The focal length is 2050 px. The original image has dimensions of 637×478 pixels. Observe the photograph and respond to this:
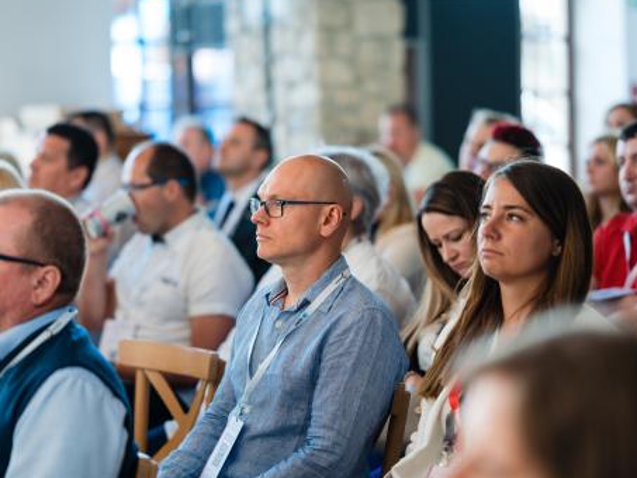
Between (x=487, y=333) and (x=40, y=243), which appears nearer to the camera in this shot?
(x=40, y=243)

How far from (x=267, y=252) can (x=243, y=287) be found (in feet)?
7.52

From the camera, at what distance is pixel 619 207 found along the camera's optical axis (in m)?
7.37

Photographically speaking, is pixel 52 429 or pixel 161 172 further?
pixel 161 172

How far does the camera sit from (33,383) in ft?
10.9

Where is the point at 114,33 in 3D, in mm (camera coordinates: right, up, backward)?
(-1639, 1656, -16432)

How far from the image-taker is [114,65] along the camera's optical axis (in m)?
16.4

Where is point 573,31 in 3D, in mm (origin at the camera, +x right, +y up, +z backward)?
(2448, 1995, -19731)

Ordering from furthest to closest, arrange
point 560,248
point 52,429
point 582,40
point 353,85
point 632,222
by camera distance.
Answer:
1. point 582,40
2. point 353,85
3. point 632,222
4. point 560,248
5. point 52,429

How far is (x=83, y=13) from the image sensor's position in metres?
14.1

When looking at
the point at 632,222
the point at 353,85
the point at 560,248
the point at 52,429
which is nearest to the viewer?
the point at 52,429

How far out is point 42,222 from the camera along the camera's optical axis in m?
3.62

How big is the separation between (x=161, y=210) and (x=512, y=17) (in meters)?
9.82

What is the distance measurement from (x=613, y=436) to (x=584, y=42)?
1835 centimetres

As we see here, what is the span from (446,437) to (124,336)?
119 inches

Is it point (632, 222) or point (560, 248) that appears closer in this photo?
point (560, 248)

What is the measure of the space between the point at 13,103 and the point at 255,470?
30.8 feet

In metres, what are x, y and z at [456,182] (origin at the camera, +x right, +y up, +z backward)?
(0.38, 0.16, -5.72)

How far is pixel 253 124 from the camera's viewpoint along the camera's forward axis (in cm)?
1076

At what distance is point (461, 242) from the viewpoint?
553cm

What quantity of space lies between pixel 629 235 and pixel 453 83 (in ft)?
32.8

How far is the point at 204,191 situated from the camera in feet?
42.7

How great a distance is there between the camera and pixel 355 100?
15237 mm
